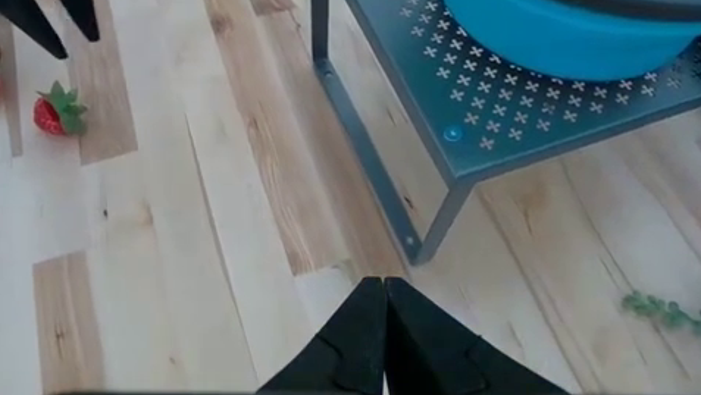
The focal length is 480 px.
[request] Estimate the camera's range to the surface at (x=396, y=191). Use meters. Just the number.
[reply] 0.376
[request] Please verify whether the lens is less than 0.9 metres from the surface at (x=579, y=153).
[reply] Yes
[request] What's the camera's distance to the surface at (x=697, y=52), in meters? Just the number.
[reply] 0.267
